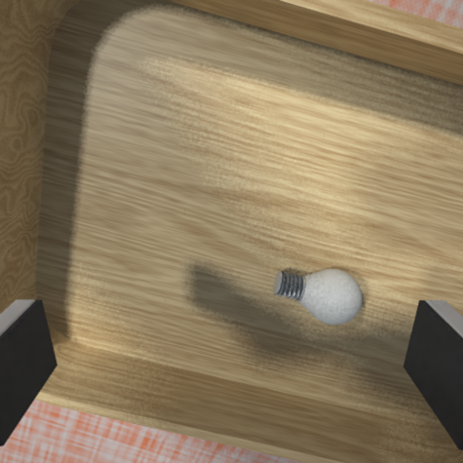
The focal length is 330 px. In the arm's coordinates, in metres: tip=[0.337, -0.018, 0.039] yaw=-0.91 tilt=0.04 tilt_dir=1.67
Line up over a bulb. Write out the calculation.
Bulb: at (323, 293)
Where the gripper would land: (233, 243)
Offset right in the image ≈ 0.040 m
Offset up in the image ≈ -0.014 m
Image right, in the arm's axes = (cos(yaw), sin(yaw)) = (cos(-0.91), sin(-0.91)) = (0.614, -0.790)
Image up, in the arm's axes = (-sin(yaw), cos(yaw)) = (0.790, 0.614)
Move = offset right * image right + offset up * image up = 0.040 * (0.614, -0.790) + (-0.014) * (0.790, 0.614) = (0.013, -0.040) m
New position = tip + move = (0.337, -0.018) + (0.013, -0.040) = (0.350, -0.058) m
Length of the move = sqrt(0.013^2 + (-0.040)^2) = 0.042 m
Lined up already (within 0.02 m)? 0.042 >= 0.02, so no
